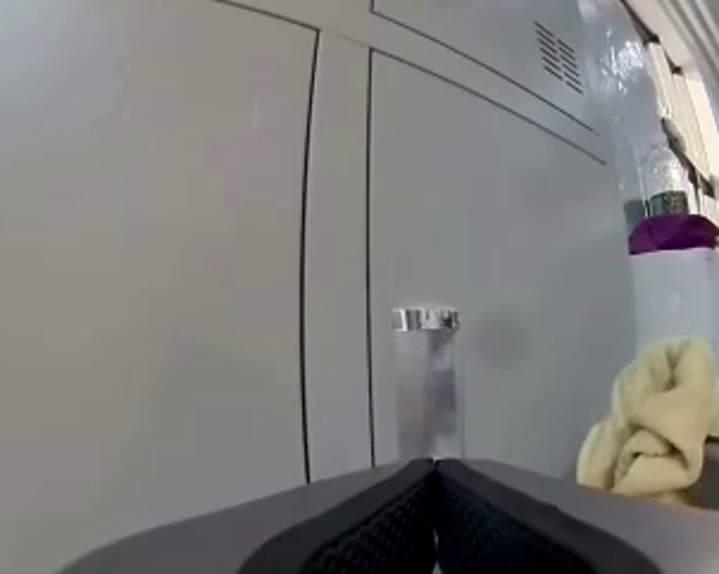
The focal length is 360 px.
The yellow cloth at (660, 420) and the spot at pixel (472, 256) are 128 millimetres apart.
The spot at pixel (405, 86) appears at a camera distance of 189 millimetres.
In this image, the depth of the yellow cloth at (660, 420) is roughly 107 millimetres.
